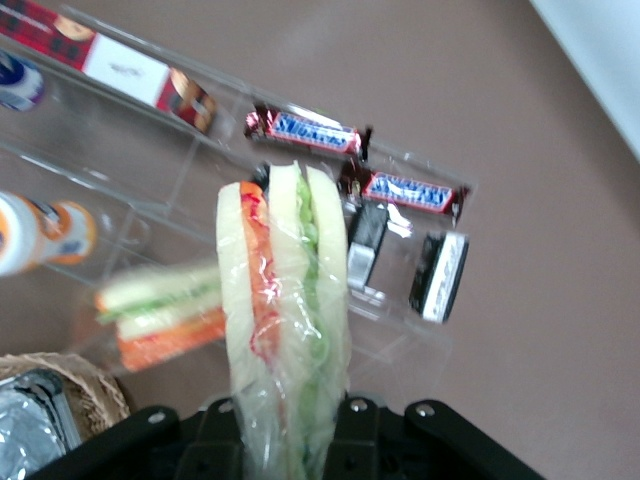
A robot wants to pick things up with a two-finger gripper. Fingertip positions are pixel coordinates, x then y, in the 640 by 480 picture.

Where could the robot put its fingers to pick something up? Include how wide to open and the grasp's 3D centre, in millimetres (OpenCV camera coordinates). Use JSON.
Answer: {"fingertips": [[405, 266], [462, 280]], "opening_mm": 53, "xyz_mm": [100, 30, 350]}

